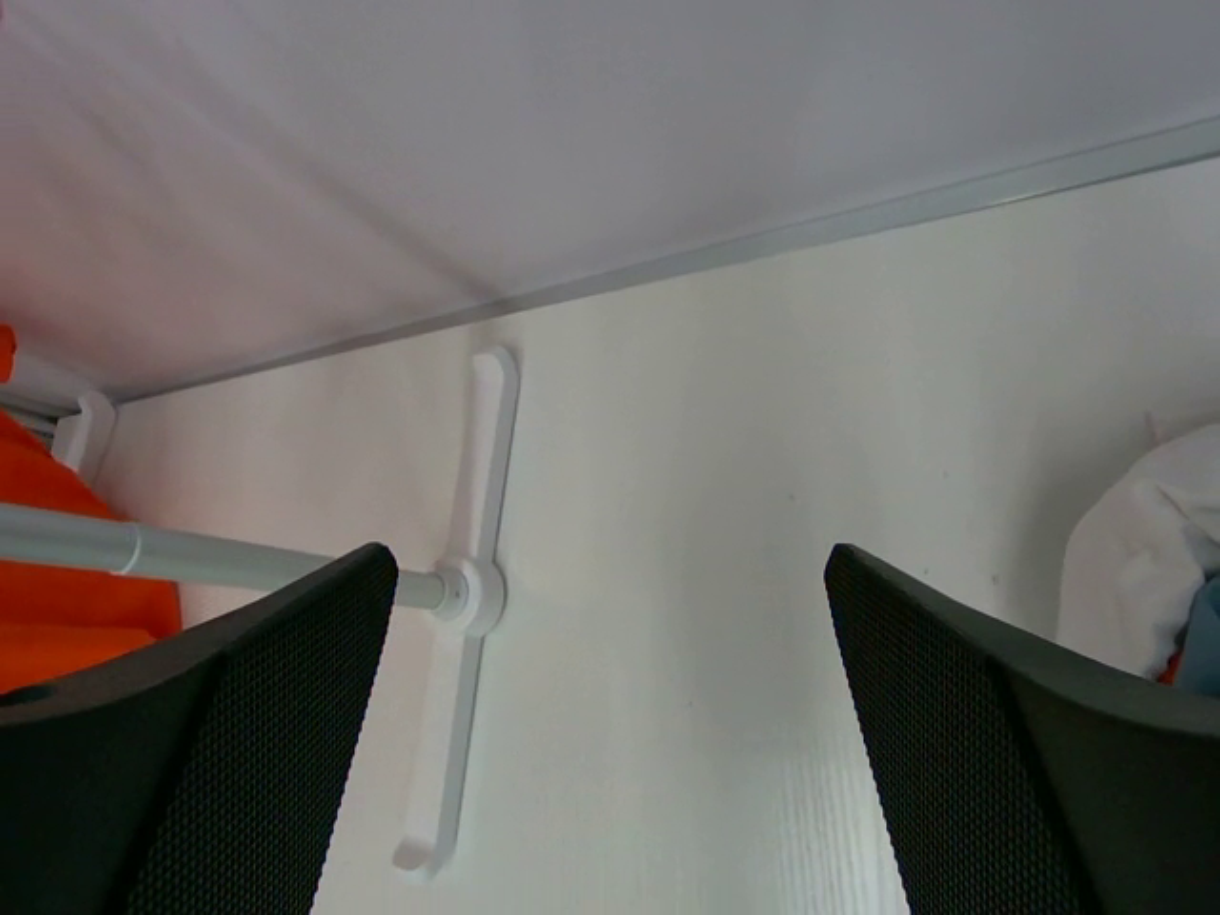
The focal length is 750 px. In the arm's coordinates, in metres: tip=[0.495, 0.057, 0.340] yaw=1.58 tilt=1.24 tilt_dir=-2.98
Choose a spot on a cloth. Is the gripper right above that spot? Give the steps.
Cloth: at (1140, 557)
Where the gripper would land: (849, 649)
Error right in the picture ≈ 0.132 m
Error up in the picture ≈ 0.025 m
Picture right, in the arm's axes = (cos(yaw), sin(yaw)) = (cos(1.58), sin(1.58)) = (-0.009, 1.000)
Picture up, in the arm's axes = (-sin(yaw), cos(yaw)) = (-1.000, -0.009)
Move = error right · picture right + error up · picture up = 0.132 · (-0.009, 1.000) + 0.025 · (-1.000, -0.009) = (-0.026, 0.132) m
Target = tip + move = (0.495, 0.057) + (-0.026, 0.132) = (0.469, 0.189) m
Distance to move = √((-0.026)² + 0.132²) = 0.135 m
Lined up (within 0.02 m)? 0.135 ≥ 0.02, so no
